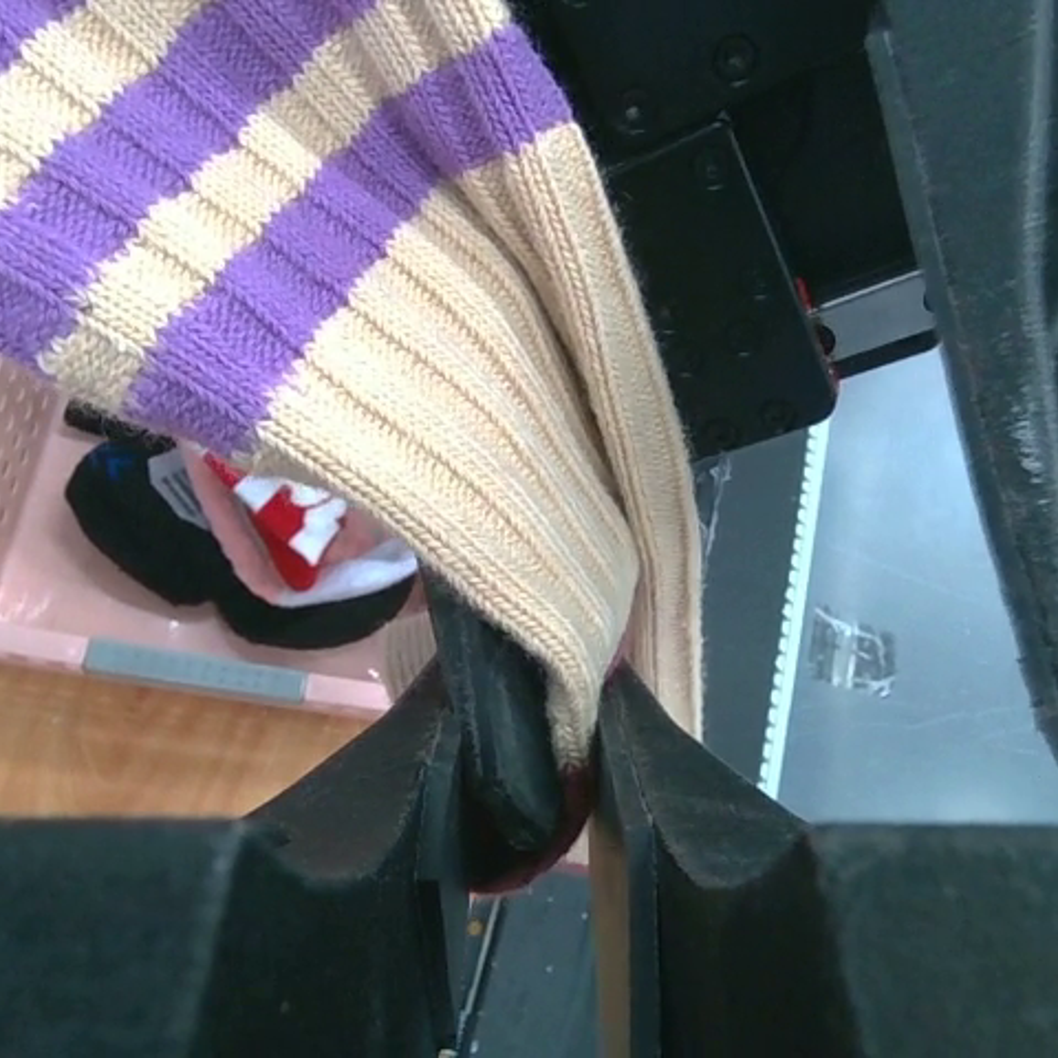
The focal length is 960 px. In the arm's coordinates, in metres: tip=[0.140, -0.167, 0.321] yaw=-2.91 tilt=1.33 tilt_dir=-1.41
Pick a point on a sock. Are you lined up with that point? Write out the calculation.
Sock: at (128, 483)
Where the gripper would land if it went straight down: (339, 871)
Offset right in the image ≈ -0.114 m
Offset up in the image ≈ 0.152 m
Image right, in the arm's axes = (cos(yaw), sin(yaw)) = (cos(-2.91), sin(-2.91)) = (-0.973, -0.230)
Image up, in the arm's axes = (-sin(yaw), cos(yaw)) = (0.230, -0.973)
Move = offset right × image right + offset up × image up = -0.114 × (-0.973, -0.230) + 0.152 × (0.230, -0.973) = (0.146, -0.122) m
Goal = tip + move = (0.140, -0.167) + (0.146, -0.122) = (0.286, -0.289) m
Distance to move = √(0.146² + (-0.122)²) = 0.190 m
Lined up (within 0.02 m)? 0.190 ≥ 0.02, so no
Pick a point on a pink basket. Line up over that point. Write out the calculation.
Pink basket: at (12, 594)
Where the gripper would land if it went straight down: (339, 871)
Offset right in the image ≈ -0.156 m
Offset up in the image ≈ 0.106 m
Image right, in the arm's axes = (cos(yaw), sin(yaw)) = (cos(-2.91), sin(-2.91)) = (-0.973, -0.230)
Image up, in the arm's axes = (-sin(yaw), cos(yaw)) = (0.230, -0.973)
Move = offset right × image right + offset up × image up = -0.156 × (-0.973, -0.230) + 0.106 × (0.230, -0.973) = (0.176, -0.067) m
Goal = tip + move = (0.140, -0.167) + (0.176, -0.067) = (0.316, -0.234) m
Distance to move = √(0.176² + (-0.067)²) = 0.188 m
Lined up to begin with (within 0.02 m)? 0.188 ≥ 0.02, so no
